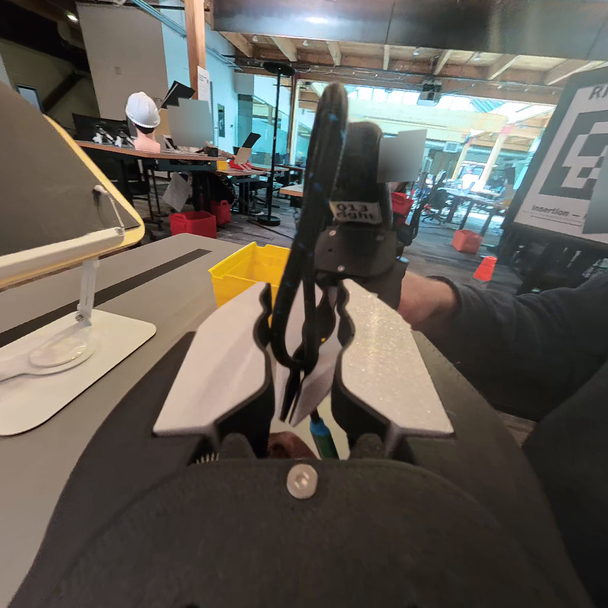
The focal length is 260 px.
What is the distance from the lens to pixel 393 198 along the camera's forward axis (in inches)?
94.38

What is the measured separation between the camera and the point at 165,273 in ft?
2.160

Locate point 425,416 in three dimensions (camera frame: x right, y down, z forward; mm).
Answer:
(31, 28, 64)

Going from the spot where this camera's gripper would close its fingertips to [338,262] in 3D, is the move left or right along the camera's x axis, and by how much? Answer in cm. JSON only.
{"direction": "right", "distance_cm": 2.7}

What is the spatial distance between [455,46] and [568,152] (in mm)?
4180

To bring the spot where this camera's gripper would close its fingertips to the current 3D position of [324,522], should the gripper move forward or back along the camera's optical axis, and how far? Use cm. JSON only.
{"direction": "back", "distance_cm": 9.9}

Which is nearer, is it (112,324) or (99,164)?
(112,324)

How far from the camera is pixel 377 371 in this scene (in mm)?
76

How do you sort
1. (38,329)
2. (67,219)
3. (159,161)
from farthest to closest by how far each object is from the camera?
1. (159,161)
2. (38,329)
3. (67,219)

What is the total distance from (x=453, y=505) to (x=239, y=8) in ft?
17.539

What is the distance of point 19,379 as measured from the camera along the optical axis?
337mm

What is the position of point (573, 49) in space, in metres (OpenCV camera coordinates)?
(3.200, -3.019, 3.031)

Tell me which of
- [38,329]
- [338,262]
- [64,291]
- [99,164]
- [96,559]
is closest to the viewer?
[96,559]

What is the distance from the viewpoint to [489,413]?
0.212 ft

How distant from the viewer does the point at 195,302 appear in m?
0.558

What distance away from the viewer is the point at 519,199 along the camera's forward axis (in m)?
0.621

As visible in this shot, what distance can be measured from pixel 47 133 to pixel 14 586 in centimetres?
51.7

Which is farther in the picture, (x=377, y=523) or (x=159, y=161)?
(x=159, y=161)

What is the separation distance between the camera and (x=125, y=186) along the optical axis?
221.2 cm

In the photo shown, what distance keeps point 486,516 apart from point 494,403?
36.7 cm

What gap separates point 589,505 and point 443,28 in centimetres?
482.8

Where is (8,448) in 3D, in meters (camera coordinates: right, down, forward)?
(-0.313, 0.153, 0.270)

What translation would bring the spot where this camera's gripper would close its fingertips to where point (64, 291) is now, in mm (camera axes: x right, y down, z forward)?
(-497, -16, 387)

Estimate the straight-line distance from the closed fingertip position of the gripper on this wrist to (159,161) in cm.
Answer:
264.7

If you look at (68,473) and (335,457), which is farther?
(68,473)

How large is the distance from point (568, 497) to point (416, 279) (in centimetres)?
22.2

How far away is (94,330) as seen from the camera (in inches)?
17.11
